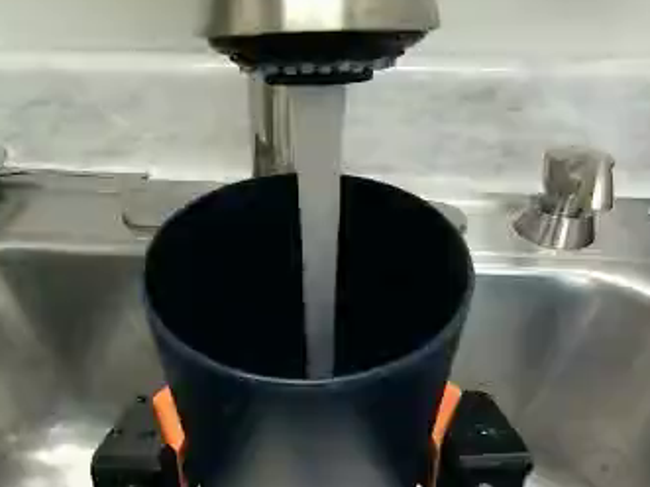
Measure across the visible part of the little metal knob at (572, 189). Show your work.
Actual span ~ 6.9 cm
Opposite edges: (546, 248), (591, 150)
Span in the image = sqrt((591 - 546)**2 + (248 - 150)**2) = 108 px
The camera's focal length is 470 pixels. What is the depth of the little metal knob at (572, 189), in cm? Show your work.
Depth = focal length * actual span / span in the image = 470 * 6.9 / 108 = 30.0 cm
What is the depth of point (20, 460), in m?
0.401
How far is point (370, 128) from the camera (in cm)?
38.7
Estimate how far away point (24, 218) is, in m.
0.366
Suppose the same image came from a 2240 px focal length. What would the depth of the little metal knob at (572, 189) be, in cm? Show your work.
Depth = focal length * actual span / span in the image = 2240 * 6.9 / 108 = 143.1 cm
